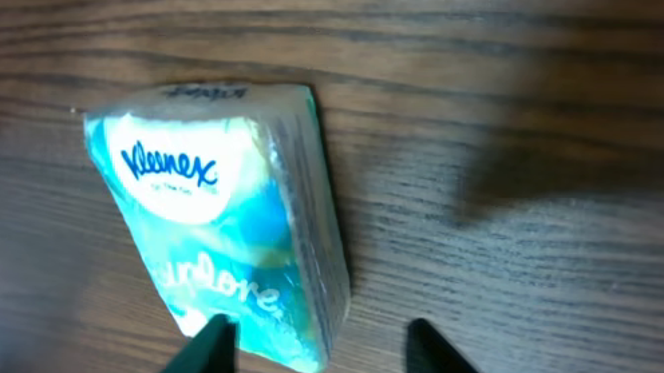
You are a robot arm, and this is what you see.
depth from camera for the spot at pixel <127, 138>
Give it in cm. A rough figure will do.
It's roughly 10 centimetres from the lens.
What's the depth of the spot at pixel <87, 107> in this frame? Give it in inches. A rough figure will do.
5 inches, roughly.
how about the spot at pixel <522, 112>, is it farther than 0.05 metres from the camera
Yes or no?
Yes.
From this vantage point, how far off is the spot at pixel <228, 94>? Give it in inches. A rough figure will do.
4 inches from the camera.
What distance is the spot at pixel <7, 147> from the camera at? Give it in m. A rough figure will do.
Maybe 0.17 metres.
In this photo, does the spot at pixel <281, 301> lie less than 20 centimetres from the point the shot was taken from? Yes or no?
Yes.
